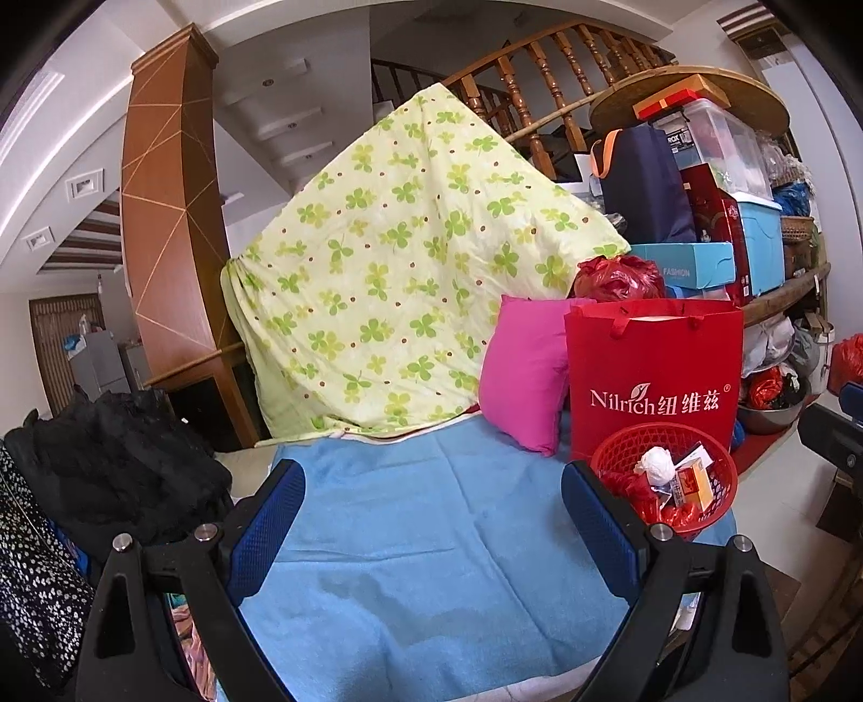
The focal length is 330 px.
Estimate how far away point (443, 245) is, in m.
1.175
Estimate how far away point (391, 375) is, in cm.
124.3
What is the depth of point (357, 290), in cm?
124.6
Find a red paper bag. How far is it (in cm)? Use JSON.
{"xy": [642, 359], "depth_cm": 45.2}
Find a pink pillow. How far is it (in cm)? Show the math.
Location: (526, 366)
Opposite edges: (512, 436), (546, 300)
Span in the image = sqrt((546 - 512)^2 + (436 - 300)^2) = 140 px
Actual span: about 35.4 cm
Depth = focal length * actual span / span in the image = 330 * 35.4 / 140 = 83.4 cm
